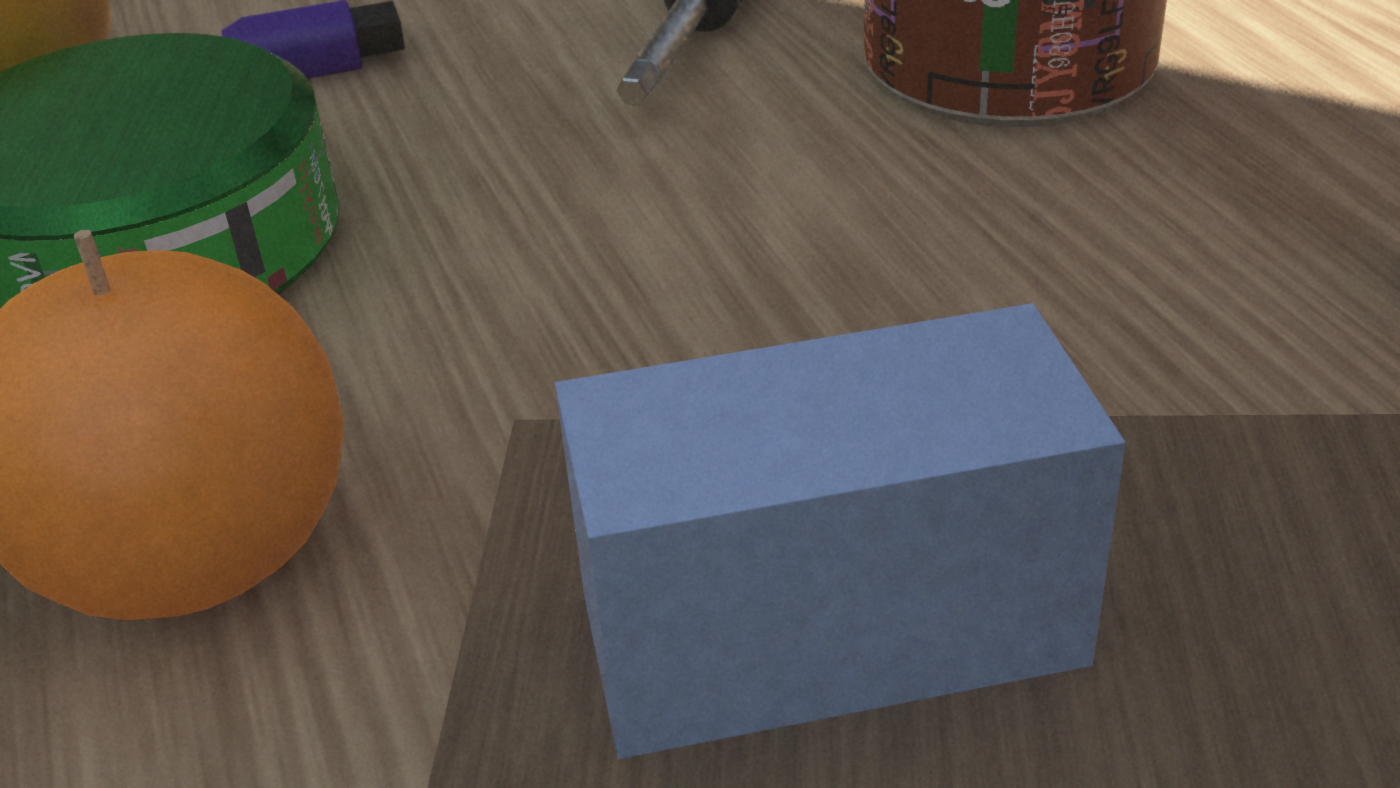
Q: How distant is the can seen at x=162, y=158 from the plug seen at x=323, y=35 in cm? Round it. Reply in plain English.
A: A string stretched from the plug seen at x=323, y=35 to the can seen at x=162, y=158 would measure 11 centimetres.
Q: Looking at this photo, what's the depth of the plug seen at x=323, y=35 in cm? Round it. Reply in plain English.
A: The plug seen at x=323, y=35 lies at roughly 41 centimetres from the camera.
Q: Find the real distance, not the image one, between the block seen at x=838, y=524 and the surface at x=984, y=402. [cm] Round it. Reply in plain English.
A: A straight line from the block seen at x=838, y=524 to the surface at x=984, y=402 would be 3 centimetres long.
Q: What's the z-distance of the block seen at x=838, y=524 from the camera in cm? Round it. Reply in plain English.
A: The estimated depth of the block seen at x=838, y=524 from the camera is 21 centimetres.
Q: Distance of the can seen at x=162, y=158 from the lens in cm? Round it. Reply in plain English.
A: In this image, the depth of the can seen at x=162, y=158 is roughly 31 centimetres.
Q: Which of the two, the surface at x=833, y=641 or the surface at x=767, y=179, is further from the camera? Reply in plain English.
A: Between the surface at x=833, y=641 and the surface at x=767, y=179, the greater distance from the camera belongs to the surface at x=767, y=179.
